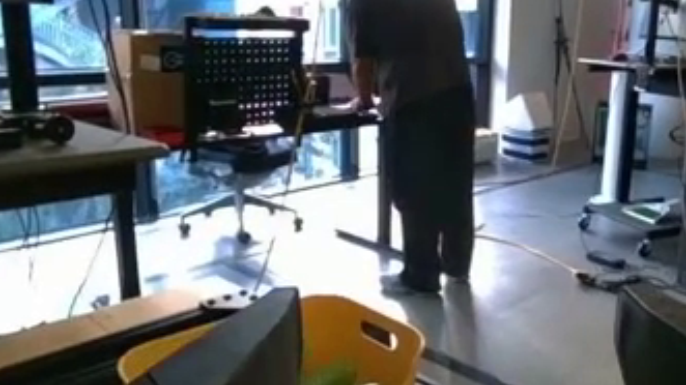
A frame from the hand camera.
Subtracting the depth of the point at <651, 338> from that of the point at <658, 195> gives 4.12m.
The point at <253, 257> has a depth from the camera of 3.53m.
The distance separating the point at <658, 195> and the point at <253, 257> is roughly 2.62m.
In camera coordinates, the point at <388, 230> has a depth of 3.69m.
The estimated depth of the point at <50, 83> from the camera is 3.54m.
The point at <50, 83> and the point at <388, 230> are 1.89m apart.
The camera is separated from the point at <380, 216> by 3.73m.
